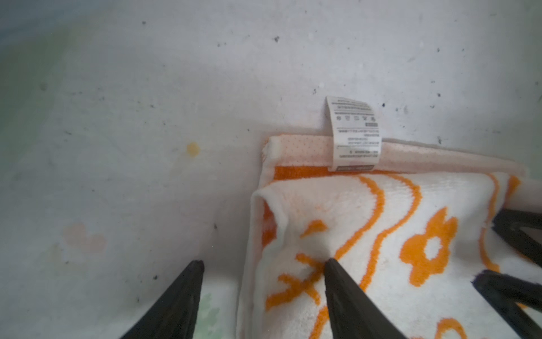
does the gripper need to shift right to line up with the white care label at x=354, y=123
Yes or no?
Yes.
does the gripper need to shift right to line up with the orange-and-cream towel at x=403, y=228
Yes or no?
Yes.
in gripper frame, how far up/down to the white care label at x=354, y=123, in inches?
Up: 2.3 in.
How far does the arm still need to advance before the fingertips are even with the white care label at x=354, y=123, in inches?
Approximately 1.8 in.
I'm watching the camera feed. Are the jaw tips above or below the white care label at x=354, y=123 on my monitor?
Below.
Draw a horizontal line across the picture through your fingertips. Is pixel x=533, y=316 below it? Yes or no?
Yes.
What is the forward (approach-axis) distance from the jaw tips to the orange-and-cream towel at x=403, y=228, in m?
Approximately 0.015 m.
